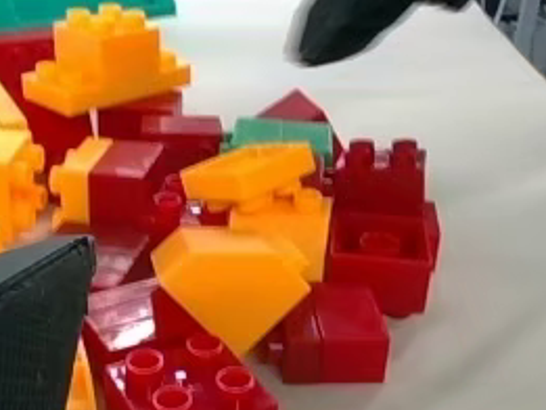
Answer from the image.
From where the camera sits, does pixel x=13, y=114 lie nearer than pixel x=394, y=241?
No.

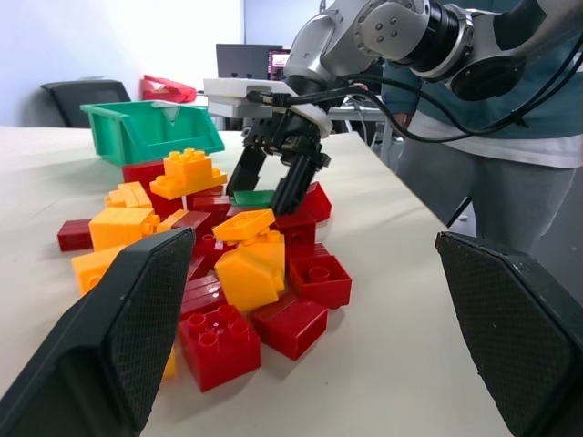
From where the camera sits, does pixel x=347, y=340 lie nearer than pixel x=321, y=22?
Yes.

